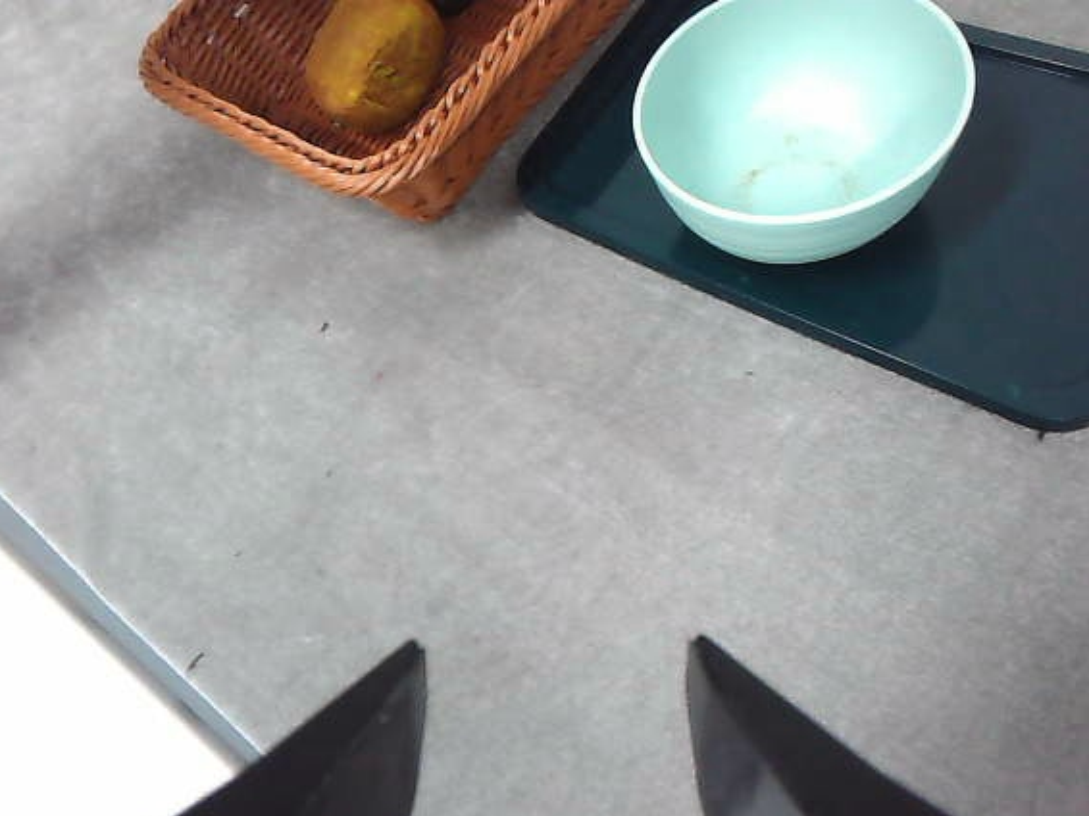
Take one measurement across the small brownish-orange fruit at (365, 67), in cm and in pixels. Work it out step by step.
Real size ≈ 6.6 cm
Edges: (304, 67), (441, 67)
Apparent size = 441 − 304 = 137 px
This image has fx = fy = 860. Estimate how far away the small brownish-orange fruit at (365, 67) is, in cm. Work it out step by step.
Depth = focal length × real size ÷ apparent size = 860 × 6.6 ÷ 137 = 41.4 cm
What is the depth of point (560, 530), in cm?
33.5
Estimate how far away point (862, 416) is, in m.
0.324
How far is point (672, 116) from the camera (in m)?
0.352
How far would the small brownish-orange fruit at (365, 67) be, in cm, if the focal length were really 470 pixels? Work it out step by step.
Depth = focal length × real size ÷ apparent size = 470 × 6.6 ÷ 137 = 22.6 cm
